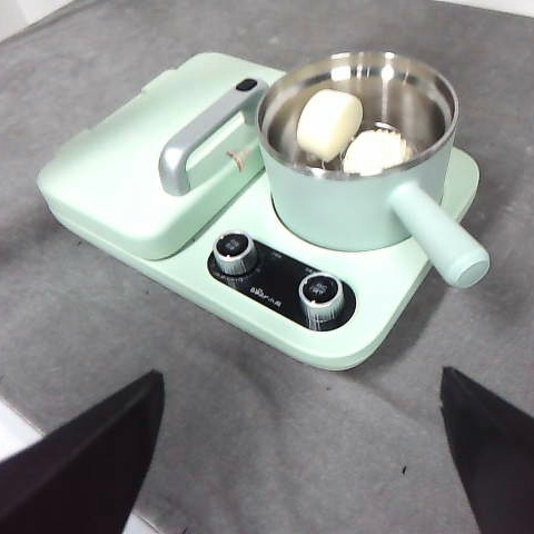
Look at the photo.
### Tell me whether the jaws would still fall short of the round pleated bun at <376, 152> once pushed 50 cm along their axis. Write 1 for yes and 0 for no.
0

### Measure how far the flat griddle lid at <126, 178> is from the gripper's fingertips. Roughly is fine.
about 37 cm

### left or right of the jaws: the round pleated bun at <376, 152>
right

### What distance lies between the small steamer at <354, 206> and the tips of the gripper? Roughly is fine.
about 26 cm

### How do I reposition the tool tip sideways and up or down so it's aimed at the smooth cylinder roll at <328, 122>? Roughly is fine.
right by 2 cm / up by 3 cm

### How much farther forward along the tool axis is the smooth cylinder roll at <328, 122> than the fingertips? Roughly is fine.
about 33 cm

